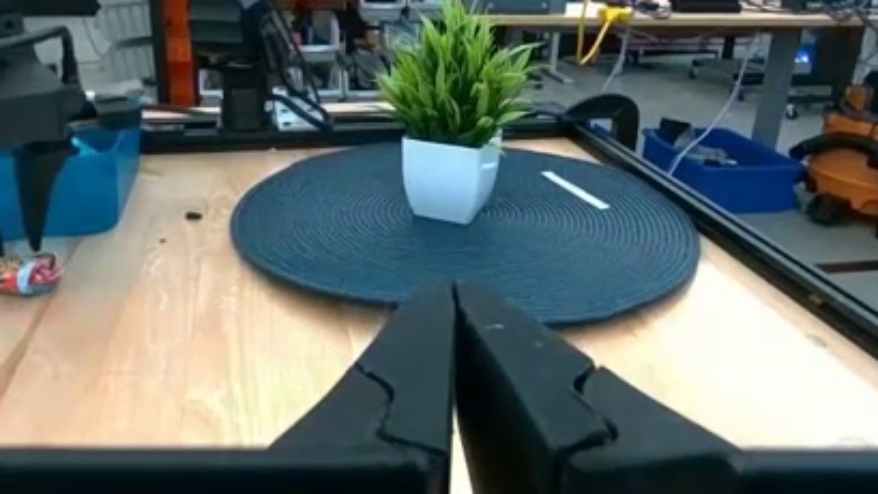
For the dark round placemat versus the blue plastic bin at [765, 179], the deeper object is the blue plastic bin.
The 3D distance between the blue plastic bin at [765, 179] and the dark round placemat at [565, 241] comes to two hundred fifty-five centimetres.
